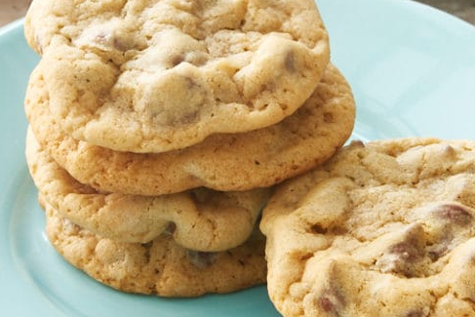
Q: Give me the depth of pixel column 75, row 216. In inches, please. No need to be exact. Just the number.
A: 18
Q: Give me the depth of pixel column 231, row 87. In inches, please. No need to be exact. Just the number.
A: 18
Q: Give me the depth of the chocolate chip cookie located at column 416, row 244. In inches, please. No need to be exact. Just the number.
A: 17
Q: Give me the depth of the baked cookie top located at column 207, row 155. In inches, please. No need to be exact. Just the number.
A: 17
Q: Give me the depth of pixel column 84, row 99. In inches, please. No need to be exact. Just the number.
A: 17
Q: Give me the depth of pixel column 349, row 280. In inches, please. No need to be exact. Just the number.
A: 16
